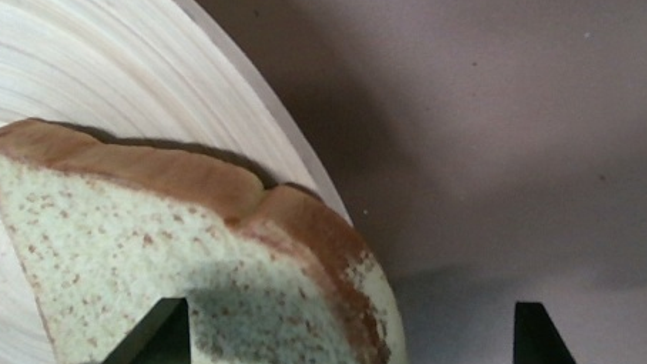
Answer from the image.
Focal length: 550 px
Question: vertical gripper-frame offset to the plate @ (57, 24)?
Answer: up 85 mm

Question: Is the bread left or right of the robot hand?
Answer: left

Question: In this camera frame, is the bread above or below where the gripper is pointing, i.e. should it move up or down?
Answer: up

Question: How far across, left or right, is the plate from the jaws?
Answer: left 86 mm

